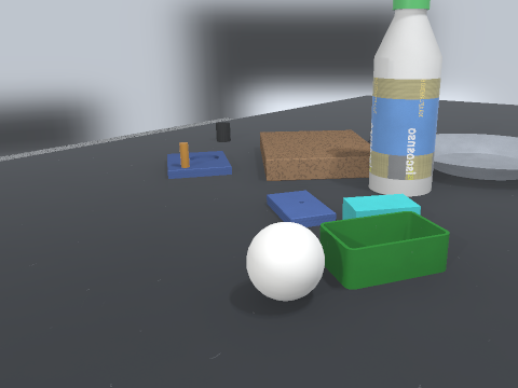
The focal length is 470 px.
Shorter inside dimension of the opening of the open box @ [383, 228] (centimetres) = 3.9
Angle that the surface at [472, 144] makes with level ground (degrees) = 24
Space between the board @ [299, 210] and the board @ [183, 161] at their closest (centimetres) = 10.1
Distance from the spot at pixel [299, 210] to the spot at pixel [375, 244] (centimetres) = 7.2
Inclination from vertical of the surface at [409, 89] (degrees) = 0
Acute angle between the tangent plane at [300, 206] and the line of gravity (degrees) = 90
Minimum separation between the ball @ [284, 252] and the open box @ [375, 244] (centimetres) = 1.2
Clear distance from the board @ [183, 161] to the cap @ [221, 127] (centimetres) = 9.3
